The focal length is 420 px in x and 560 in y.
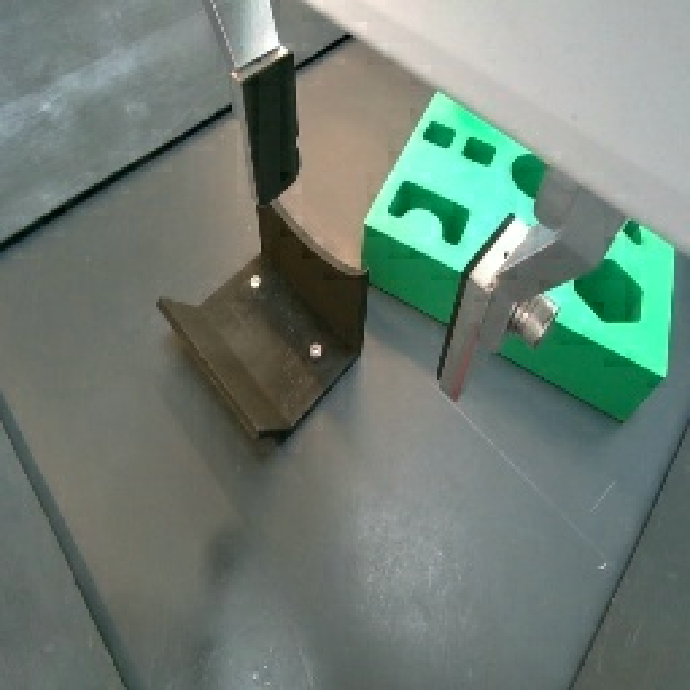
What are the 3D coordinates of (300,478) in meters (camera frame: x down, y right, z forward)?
(0.071, -0.026, 0.297)

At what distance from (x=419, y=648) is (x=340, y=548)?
0.064m

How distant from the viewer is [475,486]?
0.296 m

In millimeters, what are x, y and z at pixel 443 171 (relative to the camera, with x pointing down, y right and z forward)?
(-116, 94, 373)

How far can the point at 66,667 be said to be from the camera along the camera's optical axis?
221mm

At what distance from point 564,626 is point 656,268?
0.218 metres

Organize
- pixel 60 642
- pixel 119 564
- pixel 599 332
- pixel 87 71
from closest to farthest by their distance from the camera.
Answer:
pixel 60 642
pixel 119 564
pixel 599 332
pixel 87 71

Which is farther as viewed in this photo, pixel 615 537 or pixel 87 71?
pixel 87 71

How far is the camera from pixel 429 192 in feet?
1.188

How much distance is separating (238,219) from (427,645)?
1.040 ft

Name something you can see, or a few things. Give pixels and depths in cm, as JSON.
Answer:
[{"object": "fixture", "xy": [273, 338], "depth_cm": 34.1}]

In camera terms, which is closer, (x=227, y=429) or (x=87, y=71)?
(x=227, y=429)

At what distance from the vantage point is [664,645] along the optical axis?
226 mm

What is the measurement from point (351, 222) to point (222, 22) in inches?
11.28

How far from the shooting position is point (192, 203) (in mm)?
421

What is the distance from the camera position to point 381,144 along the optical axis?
0.471 metres

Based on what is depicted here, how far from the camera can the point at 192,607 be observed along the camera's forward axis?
0.258 meters

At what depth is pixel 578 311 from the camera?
305 mm
